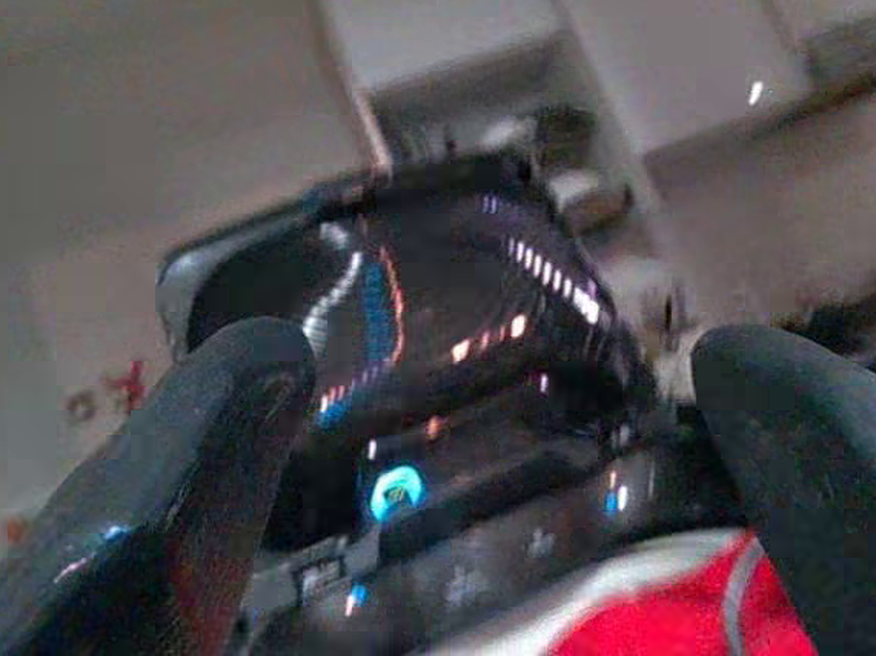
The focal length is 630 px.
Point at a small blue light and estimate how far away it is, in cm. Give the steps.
Position in the image: (400, 483)
Opposite edges: (369, 503), (421, 479)
Apparent size = sqrt((421 - 369)^2 + (503 - 479)^2) = 57 px
Actual size: about 5.7 cm
Depth = focal length * actual size / apparent size = 630 * 5.7 / 57 = 63.0 cm
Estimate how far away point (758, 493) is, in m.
0.086
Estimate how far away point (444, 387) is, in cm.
65.7
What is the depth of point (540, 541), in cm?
64.0
